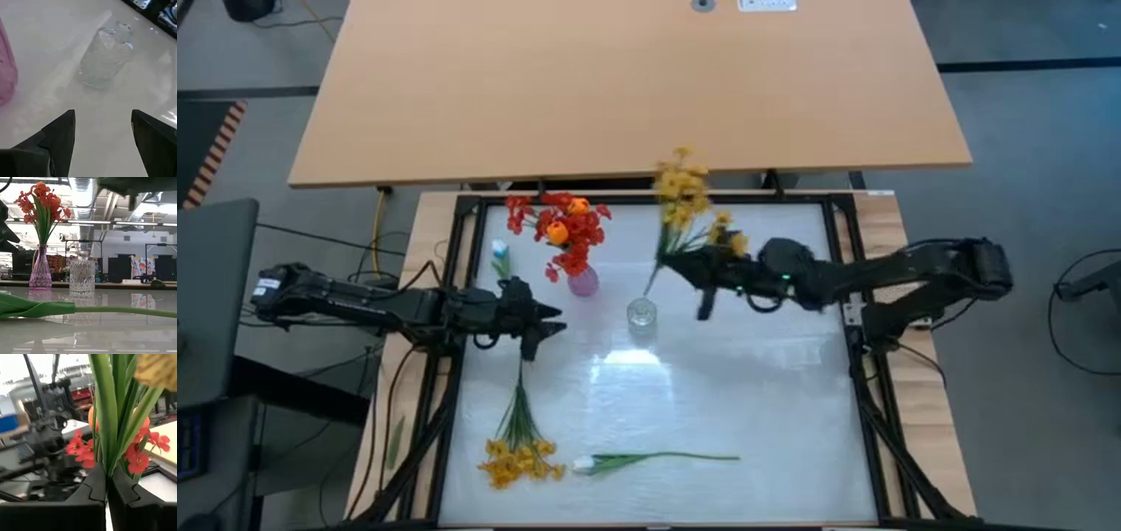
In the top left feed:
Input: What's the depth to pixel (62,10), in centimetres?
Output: Approximately 42.7 cm.
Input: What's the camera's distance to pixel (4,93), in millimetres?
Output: Approximately 194 mm.
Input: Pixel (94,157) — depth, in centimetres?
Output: Approximately 21.9 cm.
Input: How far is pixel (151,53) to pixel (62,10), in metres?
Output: Approximately 0.287 m.
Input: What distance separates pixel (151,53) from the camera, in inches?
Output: Approximately 19.1 in.
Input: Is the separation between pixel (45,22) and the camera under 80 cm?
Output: Yes.
